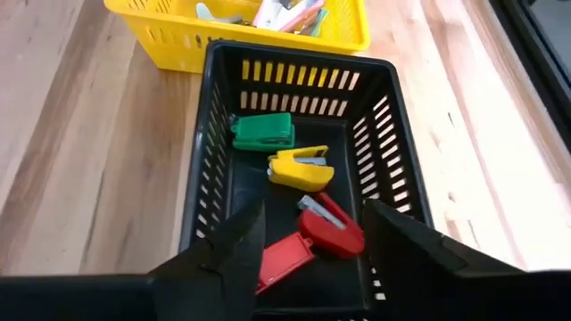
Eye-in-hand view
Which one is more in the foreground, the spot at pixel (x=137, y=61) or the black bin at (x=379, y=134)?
The black bin at (x=379, y=134) is closer to the camera.
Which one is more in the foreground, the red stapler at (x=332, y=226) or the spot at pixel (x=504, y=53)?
The red stapler at (x=332, y=226) is closer to the camera.
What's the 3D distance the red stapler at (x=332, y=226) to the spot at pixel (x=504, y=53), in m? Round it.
I'd say 0.28 metres.
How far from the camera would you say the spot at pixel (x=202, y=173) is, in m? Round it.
Roughly 0.13 metres.
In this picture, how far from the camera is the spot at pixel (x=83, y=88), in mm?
It's about 192 millimetres away.
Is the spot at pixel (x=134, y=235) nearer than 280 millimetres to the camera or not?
Yes.
